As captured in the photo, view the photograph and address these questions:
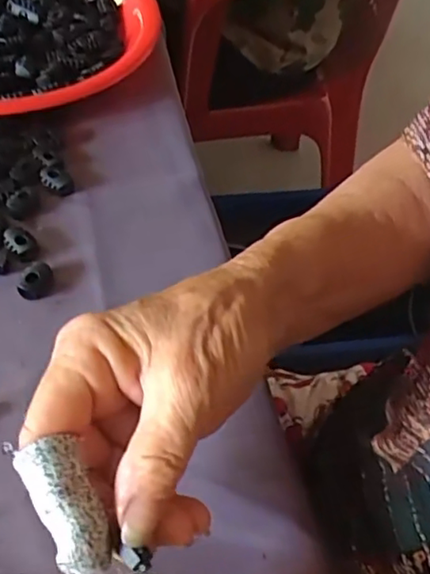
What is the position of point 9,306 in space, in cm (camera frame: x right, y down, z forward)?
(-11.5, 1.1, 33.1)

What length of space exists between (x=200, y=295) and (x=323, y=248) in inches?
3.06

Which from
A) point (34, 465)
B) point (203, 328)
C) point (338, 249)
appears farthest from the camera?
point (338, 249)

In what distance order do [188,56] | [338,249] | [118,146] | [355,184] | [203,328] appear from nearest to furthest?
[203,328] → [338,249] → [355,184] → [118,146] → [188,56]

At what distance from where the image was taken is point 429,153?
322 mm

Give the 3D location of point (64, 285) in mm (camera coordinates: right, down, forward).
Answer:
(-86, -1, 343)

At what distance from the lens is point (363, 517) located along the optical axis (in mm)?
318

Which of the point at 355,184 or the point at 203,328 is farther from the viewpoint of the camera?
the point at 355,184

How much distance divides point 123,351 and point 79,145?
0.243 meters

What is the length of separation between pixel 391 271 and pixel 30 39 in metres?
0.318

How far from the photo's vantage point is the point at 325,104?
805mm

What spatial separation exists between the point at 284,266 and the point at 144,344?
0.075 metres

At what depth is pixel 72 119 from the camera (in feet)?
1.390

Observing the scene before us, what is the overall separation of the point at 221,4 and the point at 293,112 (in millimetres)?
206

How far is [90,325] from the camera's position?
0.712 ft

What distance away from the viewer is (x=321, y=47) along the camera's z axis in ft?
2.476

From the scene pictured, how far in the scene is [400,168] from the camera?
0.336 meters

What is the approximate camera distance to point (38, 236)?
14.51 inches

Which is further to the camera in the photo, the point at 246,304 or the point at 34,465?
the point at 246,304

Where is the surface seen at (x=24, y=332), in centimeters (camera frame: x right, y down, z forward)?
(-10.4, 2.5, 32.1)

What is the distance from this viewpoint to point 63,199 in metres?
0.385

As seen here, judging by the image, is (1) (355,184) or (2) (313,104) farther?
(2) (313,104)

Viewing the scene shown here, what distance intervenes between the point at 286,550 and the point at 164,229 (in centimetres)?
20.8
